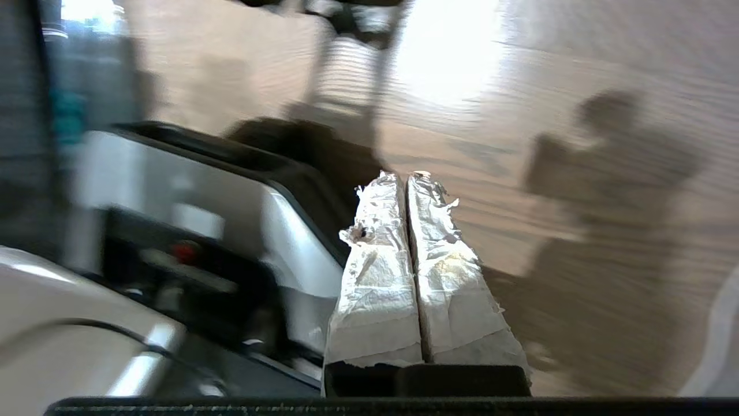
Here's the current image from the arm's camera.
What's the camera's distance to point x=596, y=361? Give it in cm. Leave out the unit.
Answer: 59.7
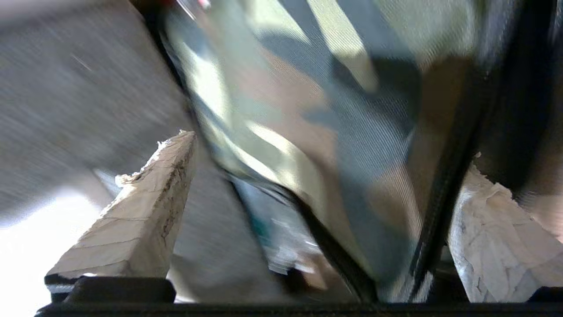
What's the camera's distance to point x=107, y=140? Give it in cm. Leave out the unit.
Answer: 54.6
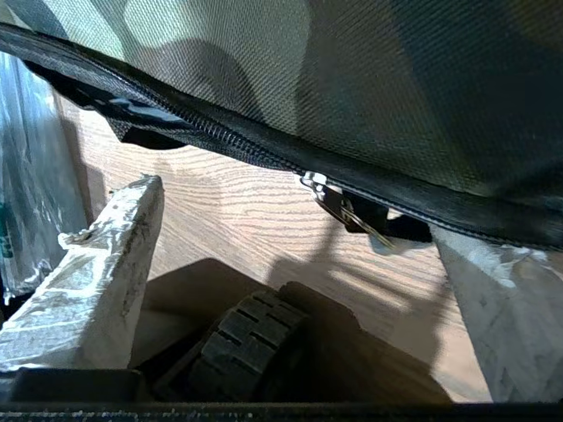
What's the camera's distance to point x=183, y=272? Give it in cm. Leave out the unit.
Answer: 47.6
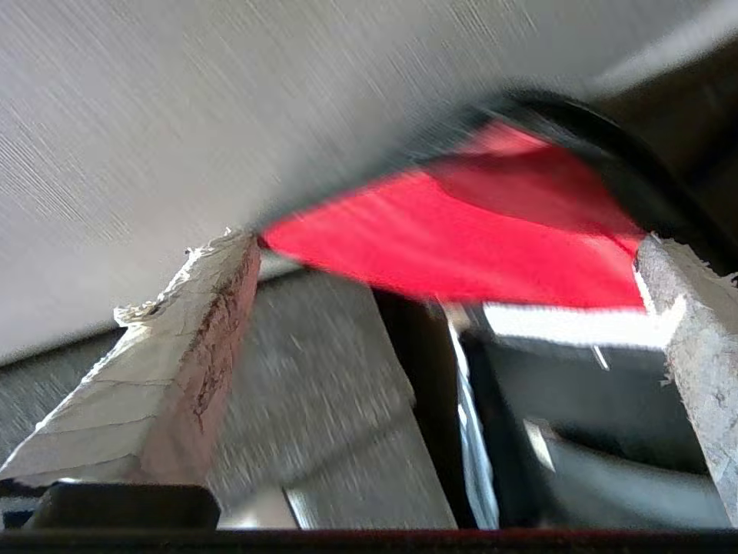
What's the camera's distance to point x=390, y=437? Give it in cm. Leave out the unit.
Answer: 74.8
